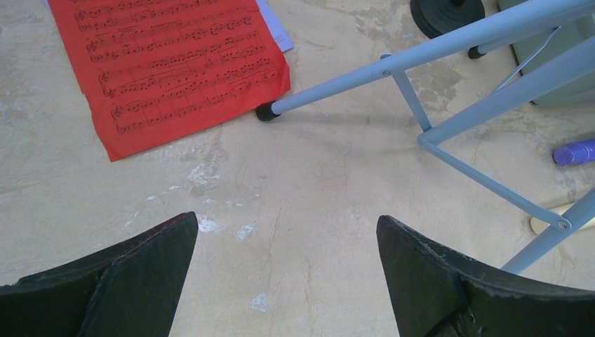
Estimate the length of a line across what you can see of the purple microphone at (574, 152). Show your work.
True span ≈ 2.9 cm
Edge pixels: (572, 142), (577, 164)
Span in the image = sqrt((577 - 572)^2 + (164 - 142)^2) = 23 px
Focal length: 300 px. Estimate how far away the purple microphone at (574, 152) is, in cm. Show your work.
Distance from the camera = focal length * true span / span in the image = 300 * 2.9 / 23 = 37.8 cm
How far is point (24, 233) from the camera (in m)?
0.267
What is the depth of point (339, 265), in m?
0.319
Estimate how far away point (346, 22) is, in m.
0.389
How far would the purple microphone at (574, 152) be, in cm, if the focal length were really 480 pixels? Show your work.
Distance from the camera = focal length * true span / span in the image = 480 * 2.9 / 23 = 60.5 cm
